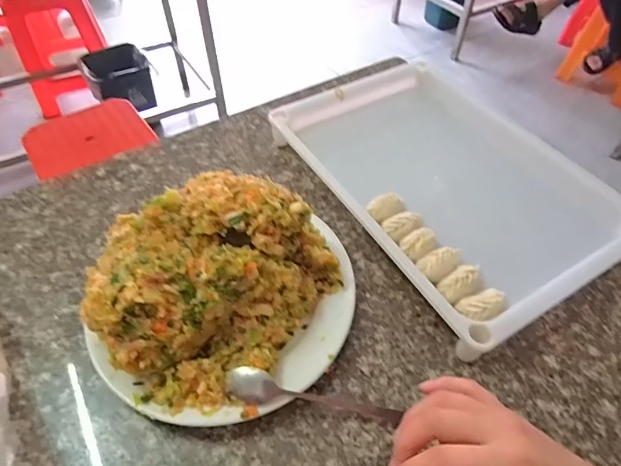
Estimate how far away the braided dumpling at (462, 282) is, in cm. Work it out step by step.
Edges: (437, 290), (479, 267)
Physical size ≈ 4.5 cm
Size in the image = √((479 - 437)² + (290 - 267)²) = 48 px
Focal length ≈ 430 px
Distance = focal length · physical size / size in the image = 430 · 4.5 / 48 = 40.3 cm
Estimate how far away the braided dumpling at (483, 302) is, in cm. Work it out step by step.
Edges: (458, 312), (505, 294)
Physical size ≈ 4.5 cm
Size in the image = √((505 - 458)² + (312 - 294)²) = 50 px
Distance = focal length · physical size / size in the image = 430 · 4.5 / 50 = 38.7 cm
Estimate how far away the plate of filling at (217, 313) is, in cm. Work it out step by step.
Edges: (82, 298), (356, 298)
Physical size ≈ 23.7 cm
Size in the image = 356 - 82 = 274 px
Distance = focal length · physical size / size in the image = 430 · 23.7 / 274 = 37.2 cm
